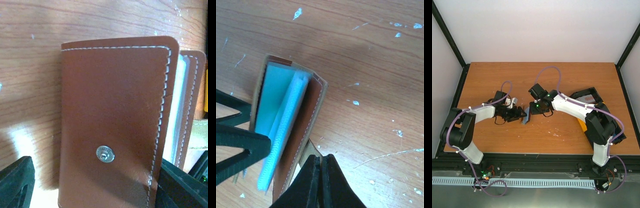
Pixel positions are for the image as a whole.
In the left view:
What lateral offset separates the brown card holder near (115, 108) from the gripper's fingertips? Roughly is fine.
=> 0.01 meters right
